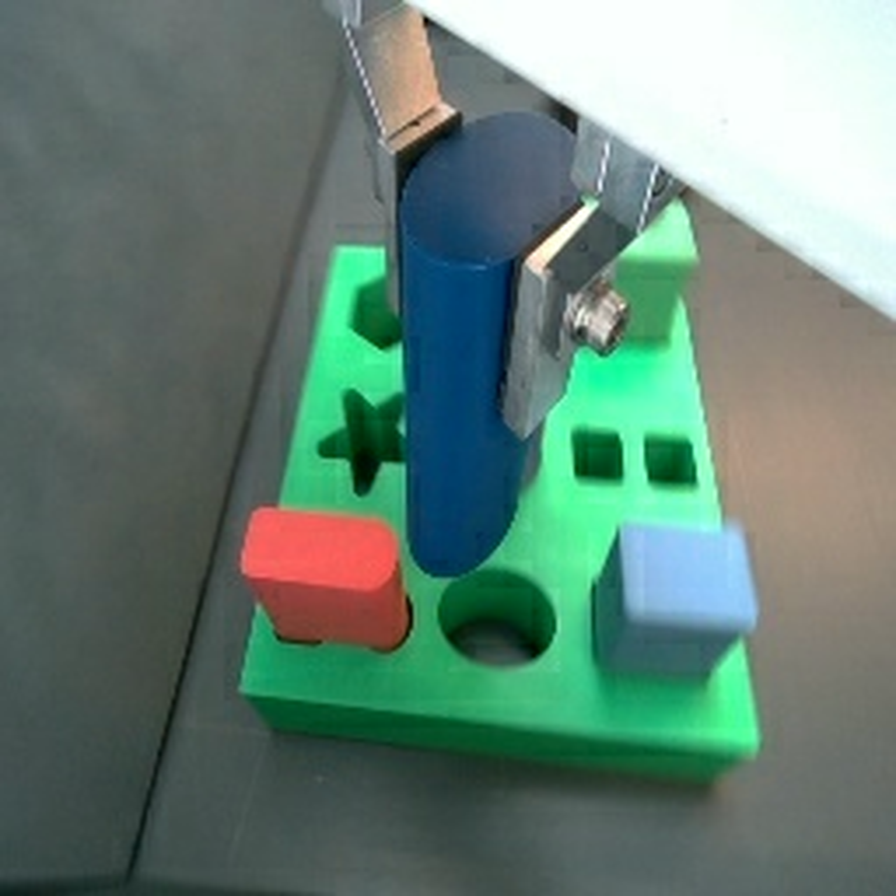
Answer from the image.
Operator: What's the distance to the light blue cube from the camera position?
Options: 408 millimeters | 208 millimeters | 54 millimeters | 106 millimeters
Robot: 208 millimeters
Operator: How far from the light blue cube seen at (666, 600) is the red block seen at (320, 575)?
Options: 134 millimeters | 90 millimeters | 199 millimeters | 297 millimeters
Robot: 134 millimeters
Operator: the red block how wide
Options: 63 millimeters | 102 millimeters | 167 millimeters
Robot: 63 millimeters
